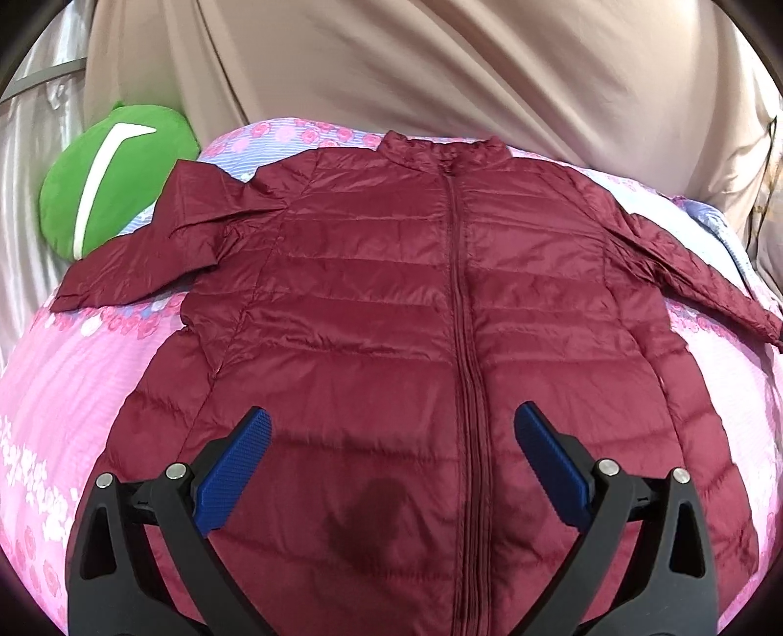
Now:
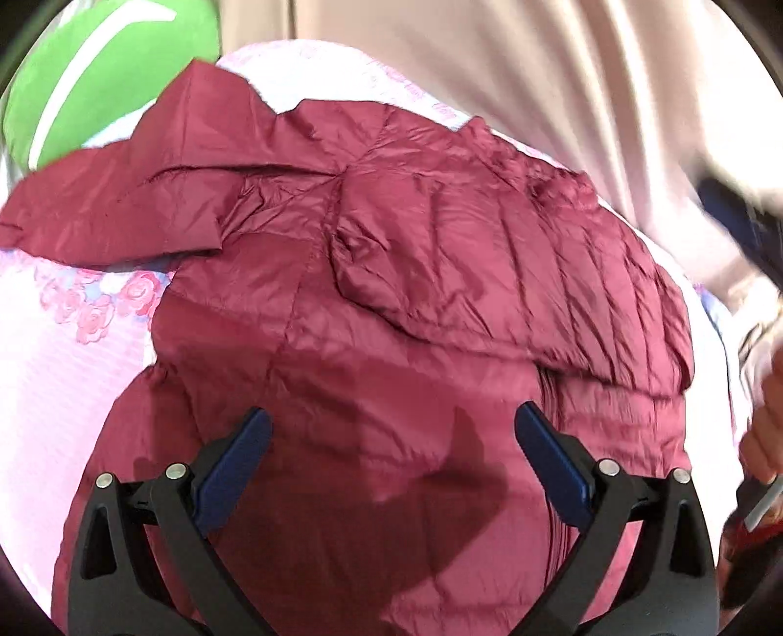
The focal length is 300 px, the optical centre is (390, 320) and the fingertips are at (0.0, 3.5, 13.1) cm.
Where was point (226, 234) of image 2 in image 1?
[220, 257]
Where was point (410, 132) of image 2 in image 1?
[336, 163]
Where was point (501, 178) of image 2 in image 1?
[412, 168]
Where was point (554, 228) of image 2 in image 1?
[460, 189]
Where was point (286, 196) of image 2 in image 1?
[253, 229]
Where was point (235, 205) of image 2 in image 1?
[222, 241]
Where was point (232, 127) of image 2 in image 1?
[212, 198]
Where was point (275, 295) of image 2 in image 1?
[247, 278]
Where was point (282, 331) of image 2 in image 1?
[252, 295]
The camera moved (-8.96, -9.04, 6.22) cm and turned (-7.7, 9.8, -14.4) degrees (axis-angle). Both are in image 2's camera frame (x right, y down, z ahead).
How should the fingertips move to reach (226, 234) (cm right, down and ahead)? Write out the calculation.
Match in image 1: (220, 257)
Lens distortion: too large to triangulate
Depth by eye: about 15.6 cm
Right of the camera: about -9.9 cm
Down from the camera: about -5.2 cm
From the fingertips = (right, down, depth) - fingertips = (-9.9, -5.2, 15.6) - (0.0, 3.5, 13.1) = (-9.9, -8.7, 2.5) cm
Would the fingertips close on that exact spot? no
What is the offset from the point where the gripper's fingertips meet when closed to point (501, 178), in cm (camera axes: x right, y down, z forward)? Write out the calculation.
Match in image 1: (412, 168)
Lens distortion: too large to triangulate
Depth by eye: about 27.0 cm
Right of the camera: about 11.5 cm
Down from the camera: about -14.7 cm
From the fingertips = (right, down, depth) - fingertips = (11.5, -14.7, 27.0) - (0.0, 3.5, 13.1) = (11.5, -18.2, 13.9) cm
Would the fingertips close on that exact spot? no
